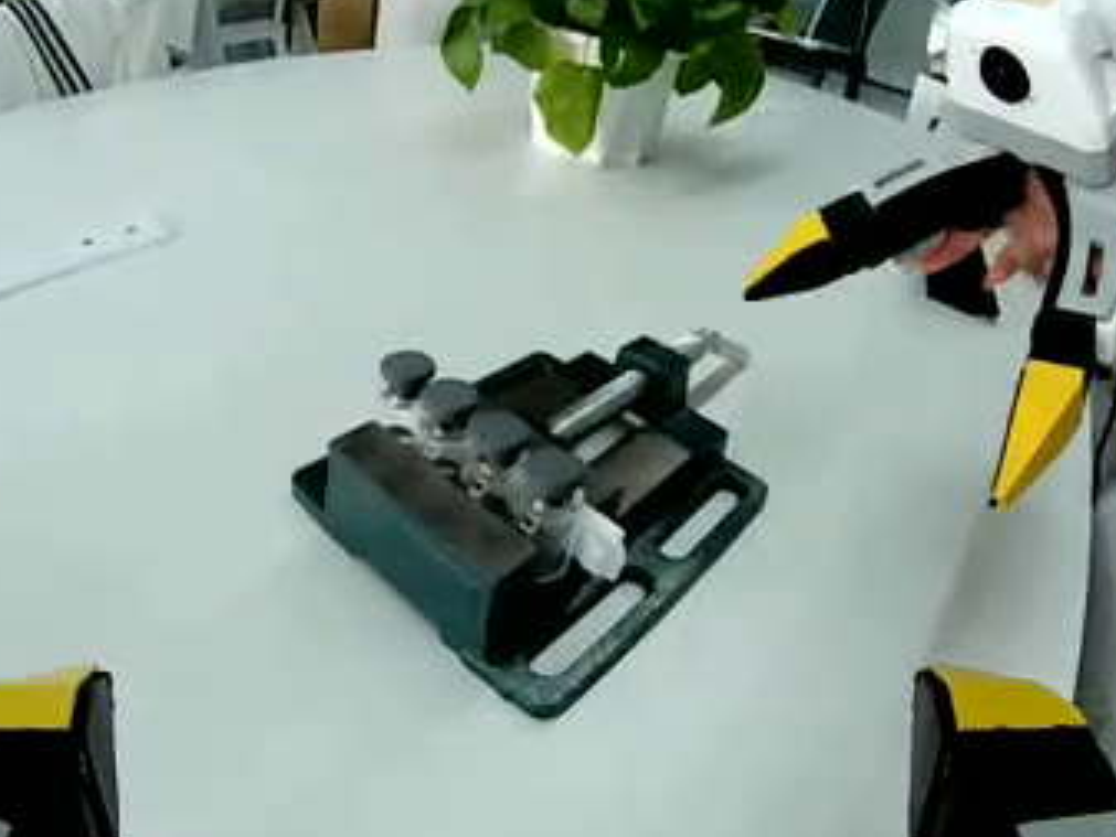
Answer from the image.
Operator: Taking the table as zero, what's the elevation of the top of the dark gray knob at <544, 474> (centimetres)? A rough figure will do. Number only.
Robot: 6
